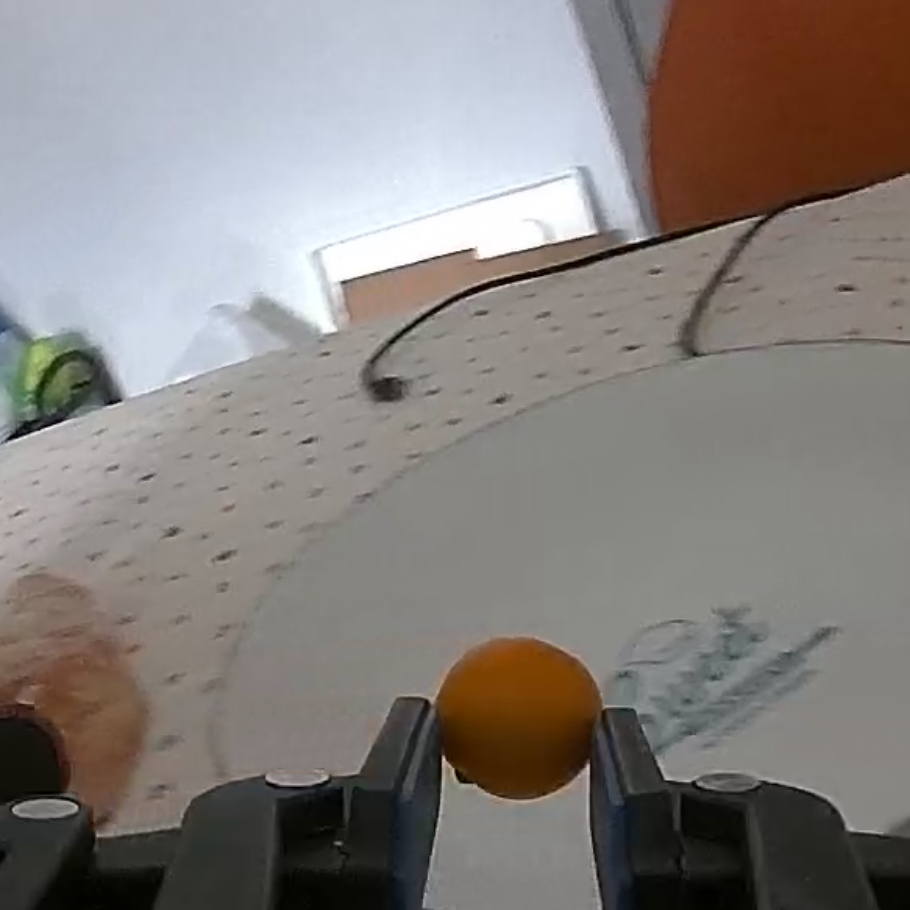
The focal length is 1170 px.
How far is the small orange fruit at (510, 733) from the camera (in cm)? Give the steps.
Actual size ≈ 1.9 cm
Endpoints: (494, 796), (535, 638)
Apparent size = sqrt((535 - 494)^2 + (796 - 638)^2) = 163 px
Depth = focal length * actual size / apparent size = 1170 * 1.9 / 163 = 13.6 cm
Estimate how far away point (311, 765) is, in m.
0.250
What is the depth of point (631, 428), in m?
0.339
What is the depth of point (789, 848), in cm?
8.6
